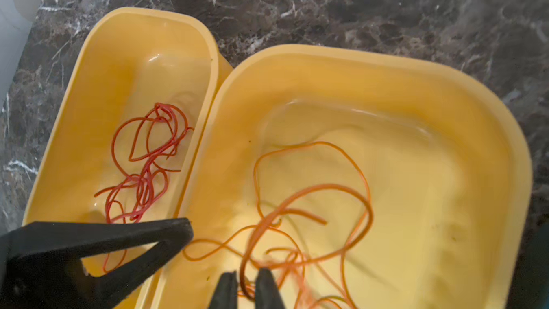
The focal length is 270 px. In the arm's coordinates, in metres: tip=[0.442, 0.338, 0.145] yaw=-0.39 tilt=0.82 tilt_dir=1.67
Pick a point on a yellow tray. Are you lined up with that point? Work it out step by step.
Yellow tray: at (432, 135)
Where the gripper would land if it went straight down: (318, 240)
Gap right in the picture: about 0.078 m
Gap up in the picture: about 0.063 m
Picture right, in the arm's axes = (cos(yaw), sin(yaw)) = (cos(-0.39), sin(-0.39)) = (0.925, -0.380)
Picture up, in the arm's axes = (-sin(yaw), cos(yaw)) = (0.380, 0.925)
Move = gap right * picture right + gap up * picture up = 0.078 * (0.925, -0.380) + 0.063 * (0.380, 0.925) = (0.096, 0.029) m
Goal = tip + move = (0.442, 0.338) + (0.096, 0.029) = (0.538, 0.367) m
Length of the move = sqrt(0.096^2 + 0.029^2) = 0.100 m
Lined up (within 0.02 m)? 0.100 >= 0.02, so no
